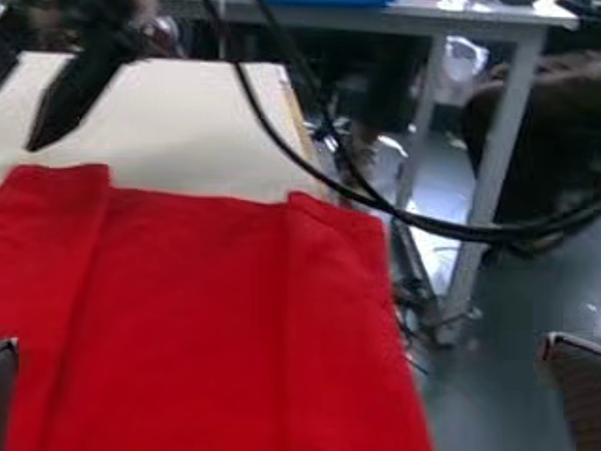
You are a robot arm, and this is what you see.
How much greater is the camera distance to pixel [10, 159] than to pixel [377, 270] in inches? Use a full sentence.
Depth-wise, pixel [10, 159] exceeds pixel [377, 270] by 3.4 inches.

